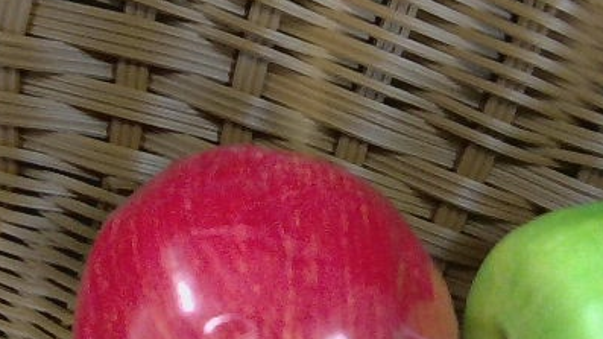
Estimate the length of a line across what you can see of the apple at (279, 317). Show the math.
Physical size ≈ 7.3 cm
Endpoints: (76, 317), (454, 317)
Size in the image = 454 − 76 = 378 px
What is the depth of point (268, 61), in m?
0.184
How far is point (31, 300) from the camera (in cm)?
20.1
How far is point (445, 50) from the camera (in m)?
0.185
